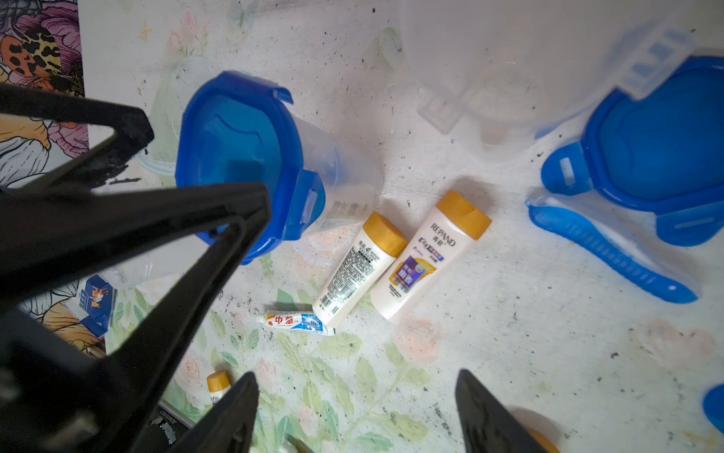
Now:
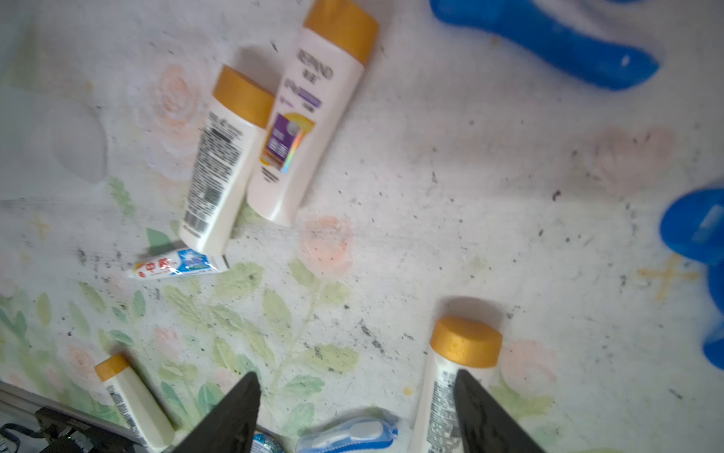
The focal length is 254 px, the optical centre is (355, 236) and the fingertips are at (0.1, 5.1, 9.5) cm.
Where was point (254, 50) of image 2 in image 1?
[393, 202]
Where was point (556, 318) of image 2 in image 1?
[608, 449]
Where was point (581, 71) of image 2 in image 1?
[639, 282]
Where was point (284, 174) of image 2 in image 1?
[406, 294]
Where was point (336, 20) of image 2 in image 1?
[464, 215]
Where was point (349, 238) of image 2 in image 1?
[438, 339]
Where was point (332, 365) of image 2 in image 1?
[403, 432]
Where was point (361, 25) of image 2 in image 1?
[481, 222]
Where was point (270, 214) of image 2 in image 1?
[387, 315]
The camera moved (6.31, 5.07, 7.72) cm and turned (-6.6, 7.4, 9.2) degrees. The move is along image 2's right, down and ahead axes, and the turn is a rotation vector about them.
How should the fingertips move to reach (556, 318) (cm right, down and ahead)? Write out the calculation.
Match in image 1: (608, 449)
Lens distortion: small, but non-square pixels can throw off triangulation
Estimated depth ≈ 16.1 cm
Right of the camera ≈ 12.8 cm
Down from the camera ≈ 4.8 cm
Offset = (right, down, depth) − fingertips = (12.8, 4.8, 16.1) − (0.1, 5.1, 9.5) = (12.7, -0.3, 6.6) cm
Would closing now pinch that exact spot? no
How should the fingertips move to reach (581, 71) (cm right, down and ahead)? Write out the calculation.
Match in image 1: (639, 282)
Lens distortion: small, but non-square pixels can throw off triangulation
Estimated depth ≈ 11.9 cm
Right of the camera ≈ 10.6 cm
Down from the camera ≈ -7.2 cm
Offset = (right, down, depth) − fingertips = (10.6, -7.2, 11.9) − (0.1, 5.1, 9.5) = (10.5, -12.3, 2.4) cm
Would closing now pinch that exact spot? no
